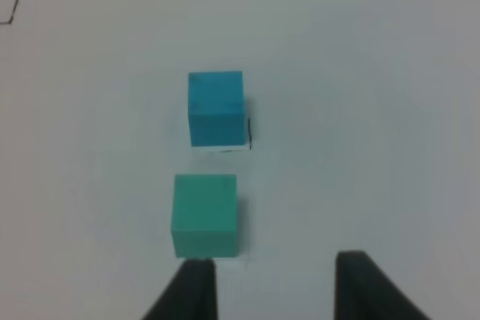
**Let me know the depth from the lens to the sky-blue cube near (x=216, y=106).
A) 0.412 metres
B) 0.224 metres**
A)

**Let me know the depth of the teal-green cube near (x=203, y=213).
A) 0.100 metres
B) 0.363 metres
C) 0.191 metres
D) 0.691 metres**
B)

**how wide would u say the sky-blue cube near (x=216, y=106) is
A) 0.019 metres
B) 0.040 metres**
B)

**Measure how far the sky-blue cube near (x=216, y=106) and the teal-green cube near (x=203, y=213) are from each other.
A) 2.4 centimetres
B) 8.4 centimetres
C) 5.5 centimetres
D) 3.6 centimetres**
B)

